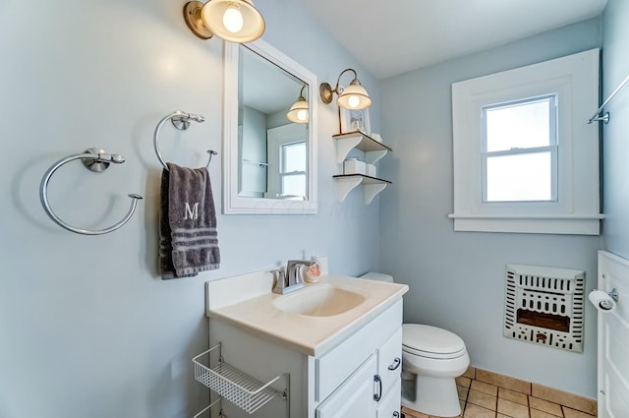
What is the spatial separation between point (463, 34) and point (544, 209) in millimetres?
1267

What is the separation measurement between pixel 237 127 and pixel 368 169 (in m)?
1.08

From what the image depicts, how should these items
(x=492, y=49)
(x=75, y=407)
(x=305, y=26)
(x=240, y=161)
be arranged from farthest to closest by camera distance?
(x=492, y=49) > (x=305, y=26) > (x=240, y=161) > (x=75, y=407)

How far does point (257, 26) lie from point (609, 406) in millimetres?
2400

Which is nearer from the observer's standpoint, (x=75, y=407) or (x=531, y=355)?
(x=75, y=407)

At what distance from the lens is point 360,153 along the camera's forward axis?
2.16 metres

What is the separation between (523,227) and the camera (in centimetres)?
184

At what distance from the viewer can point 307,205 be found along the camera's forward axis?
154 cm

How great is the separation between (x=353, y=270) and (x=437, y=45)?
1713 millimetres

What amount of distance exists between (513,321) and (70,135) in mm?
2502

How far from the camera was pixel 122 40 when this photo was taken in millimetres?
840

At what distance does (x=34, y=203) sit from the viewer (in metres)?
0.69

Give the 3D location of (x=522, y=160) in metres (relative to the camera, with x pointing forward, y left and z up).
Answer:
(1.88, -1.43, 0.33)

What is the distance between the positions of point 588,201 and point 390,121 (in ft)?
4.63

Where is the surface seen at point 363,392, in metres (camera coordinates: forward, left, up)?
(1.05, -0.19, -0.71)

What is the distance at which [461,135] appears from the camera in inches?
80.3

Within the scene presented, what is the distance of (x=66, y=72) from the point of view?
2.43 feet

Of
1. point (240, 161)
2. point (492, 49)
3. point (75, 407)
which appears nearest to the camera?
point (75, 407)

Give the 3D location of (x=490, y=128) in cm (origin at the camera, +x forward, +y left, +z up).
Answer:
(200, -128, 59)

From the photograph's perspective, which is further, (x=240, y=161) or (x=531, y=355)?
(x=531, y=355)

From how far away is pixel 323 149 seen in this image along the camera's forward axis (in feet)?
5.66

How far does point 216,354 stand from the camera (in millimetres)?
1040

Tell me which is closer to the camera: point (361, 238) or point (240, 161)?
point (240, 161)
